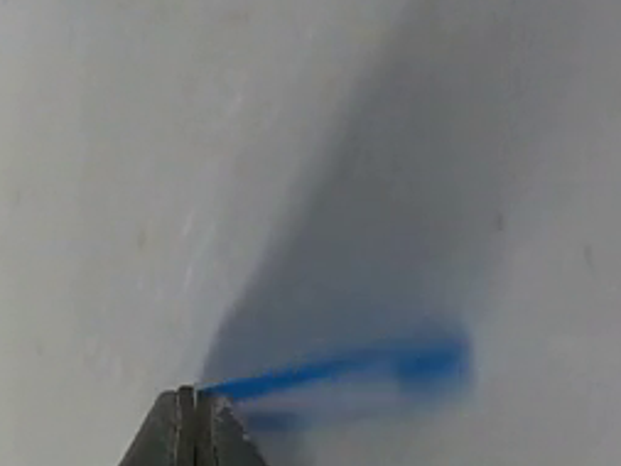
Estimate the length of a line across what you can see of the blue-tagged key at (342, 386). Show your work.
Real size ≈ 1.2 cm
Opposite edges: (335, 355), (349, 417)
Size in pixels = √((349 - 335)² + (417 - 355)²) = 64 px
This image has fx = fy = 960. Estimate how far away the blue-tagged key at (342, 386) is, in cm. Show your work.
Depth = focal length · real size / size in pixels = 960 · 1.2 / 64 = 18.0 cm
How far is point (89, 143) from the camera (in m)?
0.167
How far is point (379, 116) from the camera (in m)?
0.155
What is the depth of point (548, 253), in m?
0.155
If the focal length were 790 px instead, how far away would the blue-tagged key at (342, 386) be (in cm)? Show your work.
Depth = focal length · real size / size in pixels = 790 · 1.2 / 64 = 14.8 cm
